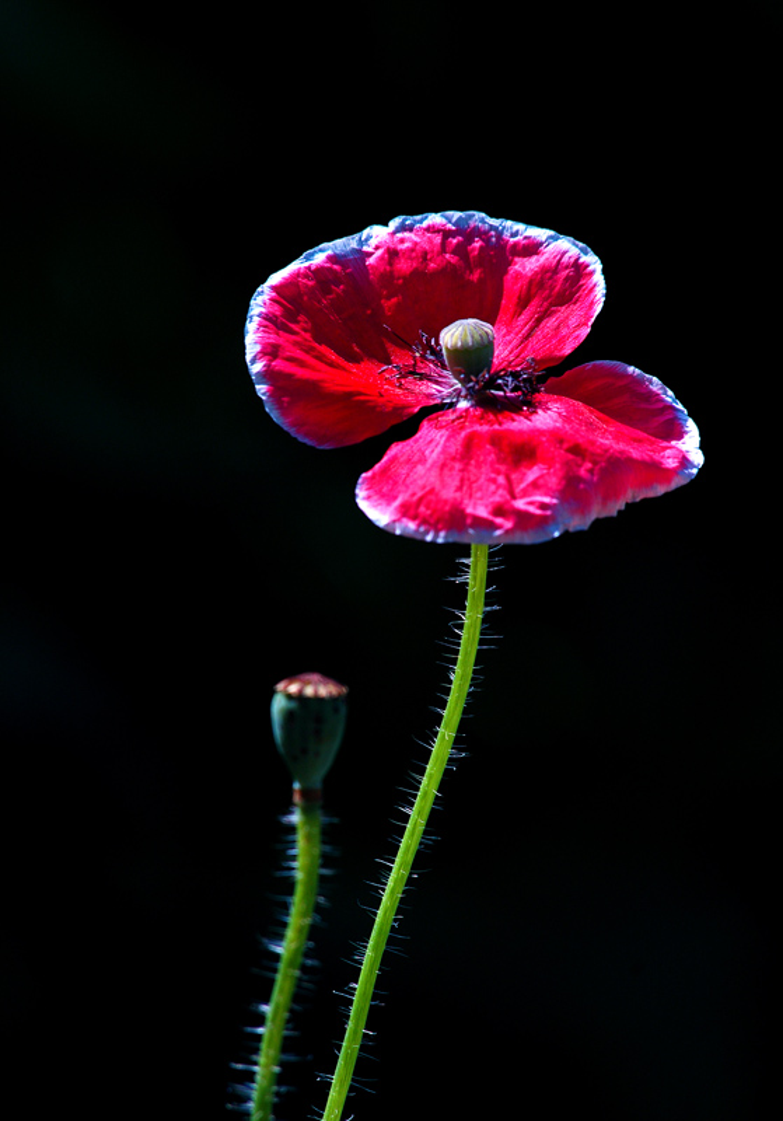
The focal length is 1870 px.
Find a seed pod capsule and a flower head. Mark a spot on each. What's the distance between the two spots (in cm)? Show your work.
Seed pod capsule: at (308, 727), depth ≈ 25.4 cm
Flower head: at (476, 372), depth ≈ 25.0 cm
Offset in the image plane ≈ 5.3 cm
Depth offset = 25.4 - 25.0 = 0.4 cm
Straight-line distance = sqrt(offset in the image plane^2 + depth offset^2) = sqrt(5.3^2 + 0.4^2) = 5.3 cm
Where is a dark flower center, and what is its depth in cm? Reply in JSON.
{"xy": [468, 363], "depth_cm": 24.9}
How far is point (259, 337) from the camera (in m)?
0.25
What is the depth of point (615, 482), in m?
0.23
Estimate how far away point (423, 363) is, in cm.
26.4
